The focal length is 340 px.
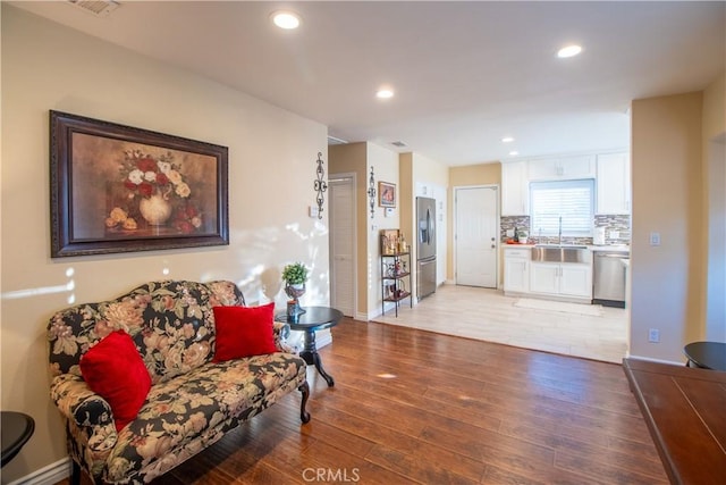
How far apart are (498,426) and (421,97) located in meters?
2.70

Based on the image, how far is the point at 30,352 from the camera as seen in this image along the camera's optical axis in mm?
1811

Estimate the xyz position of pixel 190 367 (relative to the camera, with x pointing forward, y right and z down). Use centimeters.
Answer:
(221, -112, 80)

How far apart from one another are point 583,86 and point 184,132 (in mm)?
3238

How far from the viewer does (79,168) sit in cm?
197

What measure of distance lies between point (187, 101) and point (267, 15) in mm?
1055

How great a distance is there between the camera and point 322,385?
9.56 feet

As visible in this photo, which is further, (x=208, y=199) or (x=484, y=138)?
(x=484, y=138)

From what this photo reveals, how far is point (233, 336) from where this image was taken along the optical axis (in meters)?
2.34

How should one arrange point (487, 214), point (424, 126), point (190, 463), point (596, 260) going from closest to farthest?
point (190, 463) < point (424, 126) < point (596, 260) < point (487, 214)

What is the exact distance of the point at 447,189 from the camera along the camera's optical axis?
714cm

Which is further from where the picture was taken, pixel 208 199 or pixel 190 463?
pixel 208 199

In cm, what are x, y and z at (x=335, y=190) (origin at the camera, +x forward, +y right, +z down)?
(502, -41, -76)

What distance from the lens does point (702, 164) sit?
9.80ft

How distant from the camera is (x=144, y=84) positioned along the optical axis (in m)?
2.29

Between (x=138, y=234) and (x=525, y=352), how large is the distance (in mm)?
3640

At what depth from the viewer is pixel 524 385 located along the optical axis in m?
2.88

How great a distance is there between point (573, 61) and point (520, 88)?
499 millimetres

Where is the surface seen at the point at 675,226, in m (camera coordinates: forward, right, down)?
(3.10, 2.83, -0.14)

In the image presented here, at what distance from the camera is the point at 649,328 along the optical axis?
10.6 ft

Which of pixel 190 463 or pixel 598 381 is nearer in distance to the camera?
pixel 190 463

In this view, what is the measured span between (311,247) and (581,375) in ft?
9.36

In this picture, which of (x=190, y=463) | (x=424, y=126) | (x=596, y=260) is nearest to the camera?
(x=190, y=463)
